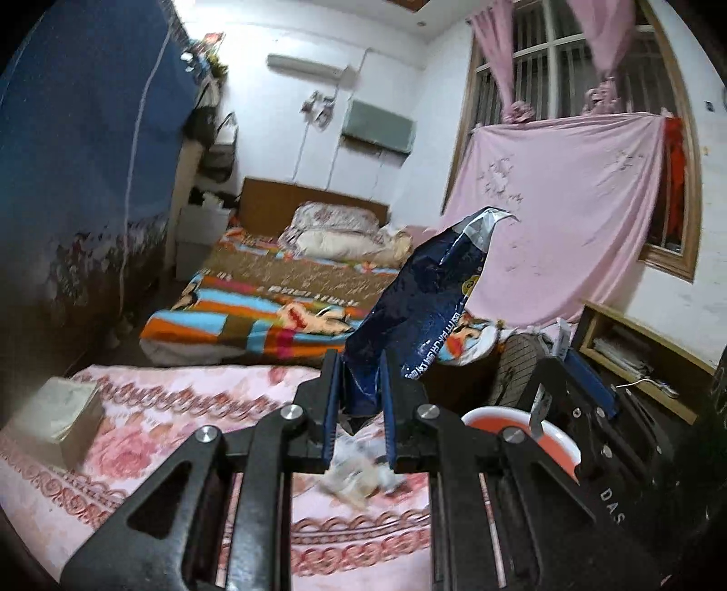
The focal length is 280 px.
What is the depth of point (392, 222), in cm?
272.8
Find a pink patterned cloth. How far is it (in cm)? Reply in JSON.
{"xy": [579, 181], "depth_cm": 93.0}
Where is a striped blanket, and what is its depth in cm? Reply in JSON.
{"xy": [261, 300], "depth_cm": 90.8}
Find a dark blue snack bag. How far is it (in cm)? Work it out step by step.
Pixel: (415, 314)
Edge pixels: (386, 287), (448, 334)
Size in the image = √((448 − 386)² + (334 − 287)²) = 78 px
True size ≈ 4.0 cm
Distance = focal length × true size / size in the image = 280 × 4.0 / 78 = 14.4 cm
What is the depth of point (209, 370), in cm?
32.7
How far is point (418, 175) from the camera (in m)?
2.362
